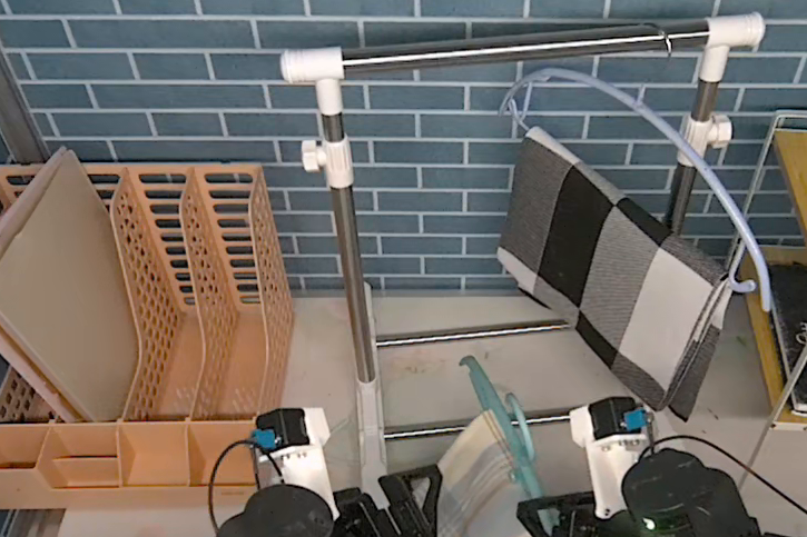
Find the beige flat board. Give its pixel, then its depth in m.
(59, 302), 1.005 m
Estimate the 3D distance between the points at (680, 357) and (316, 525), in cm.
52.1
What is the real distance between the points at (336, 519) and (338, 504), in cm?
1.4
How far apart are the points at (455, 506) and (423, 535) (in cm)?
26.4
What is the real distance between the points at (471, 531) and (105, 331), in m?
0.537
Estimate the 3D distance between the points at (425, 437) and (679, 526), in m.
0.557
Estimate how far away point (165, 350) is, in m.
1.127
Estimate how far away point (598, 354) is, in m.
1.018
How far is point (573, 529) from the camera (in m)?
0.613
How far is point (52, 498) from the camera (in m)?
0.982
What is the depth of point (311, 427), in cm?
63.3
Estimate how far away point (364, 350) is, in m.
1.016
